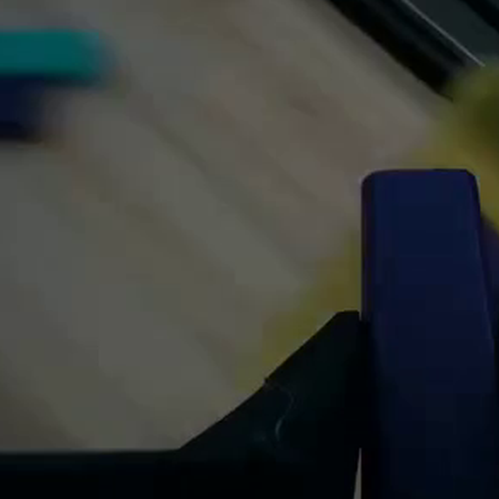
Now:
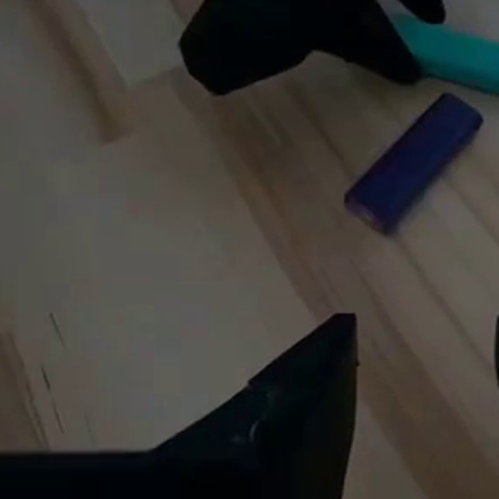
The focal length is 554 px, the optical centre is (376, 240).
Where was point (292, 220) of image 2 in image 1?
out of view
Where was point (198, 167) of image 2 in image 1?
out of view
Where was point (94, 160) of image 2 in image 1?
out of view
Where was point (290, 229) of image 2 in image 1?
out of view
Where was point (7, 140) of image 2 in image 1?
out of view
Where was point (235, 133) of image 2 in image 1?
out of view
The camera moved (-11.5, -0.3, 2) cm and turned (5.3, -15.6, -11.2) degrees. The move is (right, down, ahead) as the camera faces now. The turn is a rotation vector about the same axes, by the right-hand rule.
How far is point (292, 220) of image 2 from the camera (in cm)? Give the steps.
In image 1: out of view, so can't triangulate
Estimated depth ≈ 25.0 cm
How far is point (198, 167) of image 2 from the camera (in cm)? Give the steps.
In image 1: out of view, so can't triangulate
Estimated depth ≈ 25.9 cm
